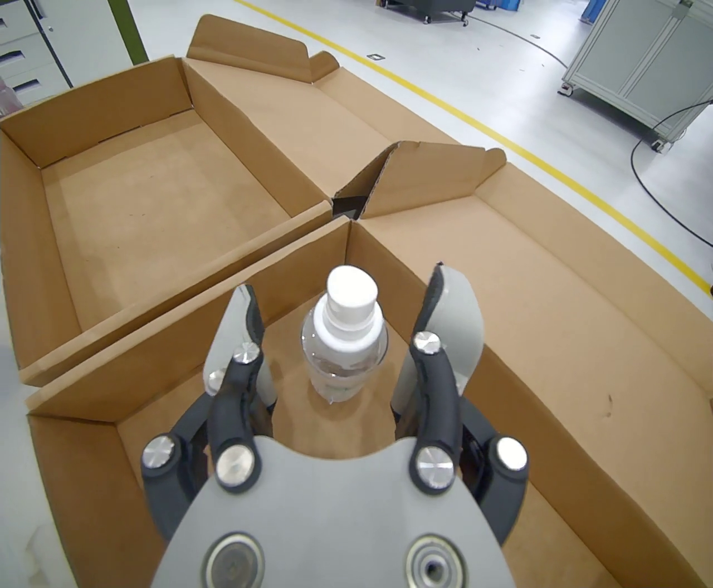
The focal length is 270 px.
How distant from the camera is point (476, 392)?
17.3 cm

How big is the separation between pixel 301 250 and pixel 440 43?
319.8cm

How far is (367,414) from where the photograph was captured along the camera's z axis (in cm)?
18.8

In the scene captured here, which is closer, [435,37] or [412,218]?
[412,218]

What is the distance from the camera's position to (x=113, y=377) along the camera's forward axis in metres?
0.145

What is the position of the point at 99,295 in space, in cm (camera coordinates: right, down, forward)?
(-21.2, 0.9, 22.2)

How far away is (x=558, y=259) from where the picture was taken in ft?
0.892

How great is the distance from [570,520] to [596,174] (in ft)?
6.716

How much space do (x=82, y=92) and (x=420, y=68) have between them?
2.365 meters

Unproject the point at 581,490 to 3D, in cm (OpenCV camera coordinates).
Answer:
(13.4, 11.6, 13.5)

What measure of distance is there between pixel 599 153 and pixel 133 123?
7.897 ft

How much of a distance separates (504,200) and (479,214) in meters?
0.057

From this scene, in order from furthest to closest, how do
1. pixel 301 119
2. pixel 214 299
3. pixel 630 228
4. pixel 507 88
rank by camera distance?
1. pixel 507 88
2. pixel 630 228
3. pixel 301 119
4. pixel 214 299

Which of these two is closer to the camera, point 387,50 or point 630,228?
point 630,228

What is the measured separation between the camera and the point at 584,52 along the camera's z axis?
5.742ft

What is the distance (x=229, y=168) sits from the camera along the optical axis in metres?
0.304

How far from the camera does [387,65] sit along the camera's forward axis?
189.9 cm

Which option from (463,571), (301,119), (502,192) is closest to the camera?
(463,571)

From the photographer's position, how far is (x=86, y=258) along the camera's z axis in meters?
0.239

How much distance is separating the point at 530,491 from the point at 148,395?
0.268 meters

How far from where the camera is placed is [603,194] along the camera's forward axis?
1361 millimetres

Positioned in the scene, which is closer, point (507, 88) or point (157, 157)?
point (157, 157)

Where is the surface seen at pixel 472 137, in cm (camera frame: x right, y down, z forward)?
(73.7, -85.0, 149.0)
